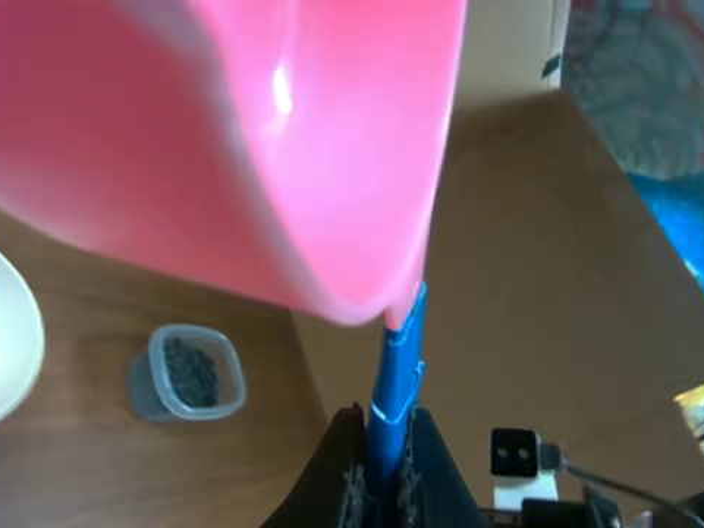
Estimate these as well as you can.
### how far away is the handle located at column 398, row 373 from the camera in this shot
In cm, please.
About 6.0 cm

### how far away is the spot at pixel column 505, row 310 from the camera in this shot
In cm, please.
About 92.3 cm

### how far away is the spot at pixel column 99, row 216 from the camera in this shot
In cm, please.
About 5.2 cm

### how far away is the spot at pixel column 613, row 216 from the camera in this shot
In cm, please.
About 88.7 cm

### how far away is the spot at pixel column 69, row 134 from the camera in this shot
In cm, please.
About 4.7 cm

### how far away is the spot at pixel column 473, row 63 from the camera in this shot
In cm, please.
About 80.6 cm

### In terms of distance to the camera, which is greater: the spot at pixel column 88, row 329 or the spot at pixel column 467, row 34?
The spot at pixel column 467, row 34

